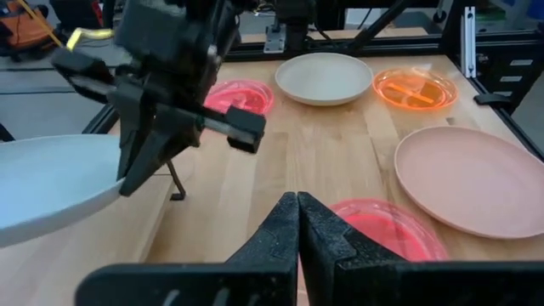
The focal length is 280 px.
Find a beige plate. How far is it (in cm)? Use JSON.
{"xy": [324, 79], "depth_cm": 59.5}
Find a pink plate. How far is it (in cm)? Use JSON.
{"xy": [471, 178], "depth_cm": 38.0}
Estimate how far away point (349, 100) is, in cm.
50.8
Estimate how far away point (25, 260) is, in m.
0.29
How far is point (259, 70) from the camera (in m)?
0.65
